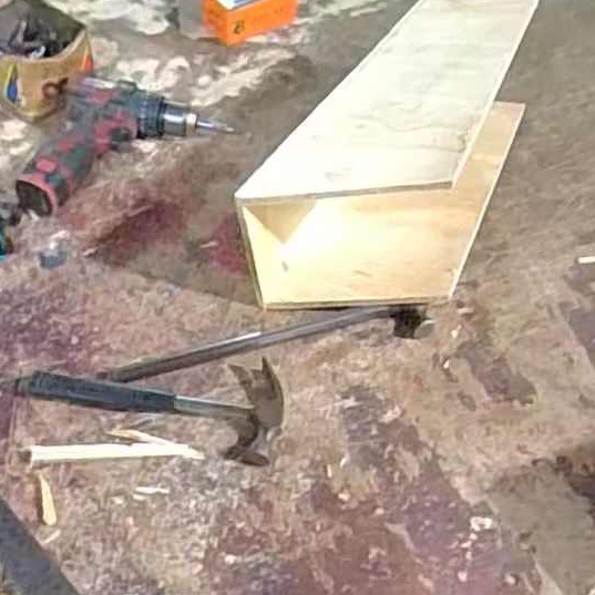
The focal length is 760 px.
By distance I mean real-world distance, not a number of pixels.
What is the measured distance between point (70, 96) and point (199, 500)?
502mm

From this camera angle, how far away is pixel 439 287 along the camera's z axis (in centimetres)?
71.7

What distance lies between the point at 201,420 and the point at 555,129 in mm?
529

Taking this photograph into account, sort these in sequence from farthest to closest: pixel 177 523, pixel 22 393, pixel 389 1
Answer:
pixel 389 1
pixel 22 393
pixel 177 523

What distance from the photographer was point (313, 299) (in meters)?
0.73

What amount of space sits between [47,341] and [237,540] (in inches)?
10.51

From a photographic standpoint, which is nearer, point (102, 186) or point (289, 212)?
point (289, 212)

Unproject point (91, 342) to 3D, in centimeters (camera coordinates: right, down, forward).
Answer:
(-19.4, 4.3, 71.0)

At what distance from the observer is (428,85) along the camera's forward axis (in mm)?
709

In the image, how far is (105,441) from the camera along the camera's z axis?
0.64m

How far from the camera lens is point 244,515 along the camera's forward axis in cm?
60.6

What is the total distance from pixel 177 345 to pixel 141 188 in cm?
22.2

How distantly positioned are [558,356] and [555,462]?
0.11 m

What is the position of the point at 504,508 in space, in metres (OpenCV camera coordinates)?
(0.167, 0.170, 0.614)

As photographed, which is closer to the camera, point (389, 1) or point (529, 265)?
point (529, 265)

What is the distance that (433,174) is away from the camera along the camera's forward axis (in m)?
0.62

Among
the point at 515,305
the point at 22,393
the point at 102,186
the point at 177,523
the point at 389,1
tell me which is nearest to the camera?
the point at 177,523

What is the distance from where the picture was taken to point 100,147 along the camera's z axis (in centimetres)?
85.5

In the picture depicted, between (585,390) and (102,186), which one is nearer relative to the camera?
(585,390)

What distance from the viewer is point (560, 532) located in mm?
603

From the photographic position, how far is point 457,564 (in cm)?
58.6

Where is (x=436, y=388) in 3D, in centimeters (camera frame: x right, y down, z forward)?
(12.3, 8.2, 68.6)

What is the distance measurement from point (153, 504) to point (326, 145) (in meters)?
0.34
